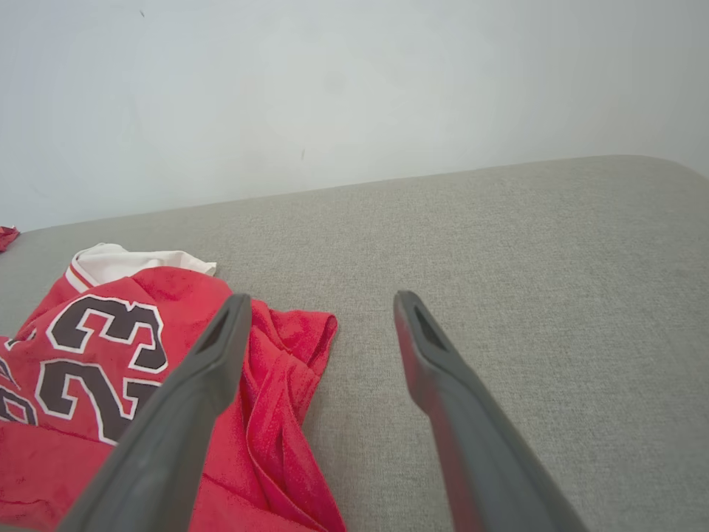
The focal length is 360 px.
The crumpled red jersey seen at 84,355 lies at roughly 212mm from the camera.
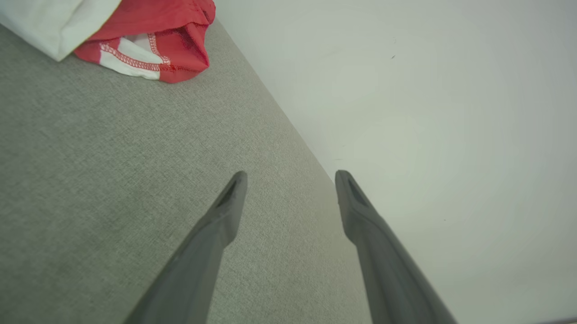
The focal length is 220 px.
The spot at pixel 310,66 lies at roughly 542mm from the camera.
